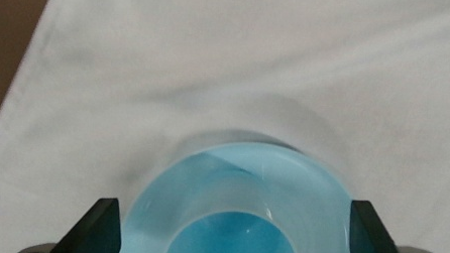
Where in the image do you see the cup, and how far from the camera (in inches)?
(235,230), 11.3 in
